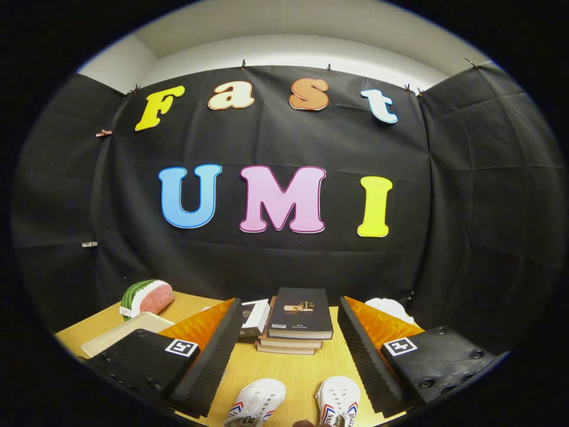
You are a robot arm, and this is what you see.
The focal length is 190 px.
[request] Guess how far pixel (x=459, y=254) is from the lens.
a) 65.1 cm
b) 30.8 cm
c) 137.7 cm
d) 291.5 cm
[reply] a
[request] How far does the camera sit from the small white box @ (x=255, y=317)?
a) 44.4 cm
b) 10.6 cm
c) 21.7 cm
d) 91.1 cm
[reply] a
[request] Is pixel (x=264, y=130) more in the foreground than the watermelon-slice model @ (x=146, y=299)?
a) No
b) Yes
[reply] a
